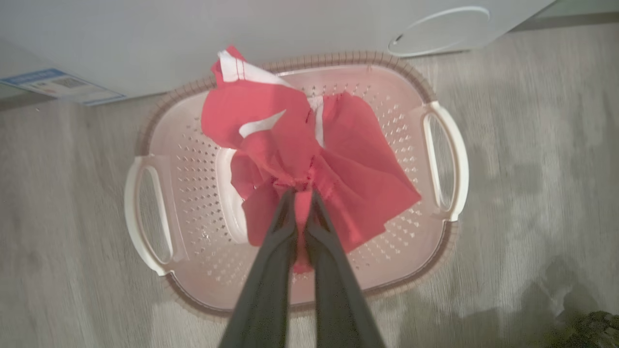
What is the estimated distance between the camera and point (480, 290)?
393 mm

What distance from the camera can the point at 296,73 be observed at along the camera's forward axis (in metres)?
0.253

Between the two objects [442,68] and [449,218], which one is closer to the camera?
[449,218]

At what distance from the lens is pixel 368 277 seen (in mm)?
252

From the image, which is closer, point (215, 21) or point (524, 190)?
point (215, 21)

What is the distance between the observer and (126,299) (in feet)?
1.366

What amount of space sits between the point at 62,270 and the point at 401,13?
68.7 cm

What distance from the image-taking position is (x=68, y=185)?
0.415 metres

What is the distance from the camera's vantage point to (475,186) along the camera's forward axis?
39.2 centimetres

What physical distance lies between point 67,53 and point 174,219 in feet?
0.672

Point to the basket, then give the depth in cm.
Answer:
(338,59), 23.7 cm

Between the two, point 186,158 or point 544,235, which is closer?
point 186,158

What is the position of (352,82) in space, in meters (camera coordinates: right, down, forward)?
(0.048, -0.115, 0.268)

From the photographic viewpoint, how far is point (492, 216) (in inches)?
15.44

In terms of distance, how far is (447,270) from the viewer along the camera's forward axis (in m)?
0.394

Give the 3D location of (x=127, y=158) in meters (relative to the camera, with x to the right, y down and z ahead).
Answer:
(-0.320, -0.043, 0.405)

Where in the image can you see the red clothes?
(309,159)

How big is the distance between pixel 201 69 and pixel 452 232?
1.135ft

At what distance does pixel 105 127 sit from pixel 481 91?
0.657m
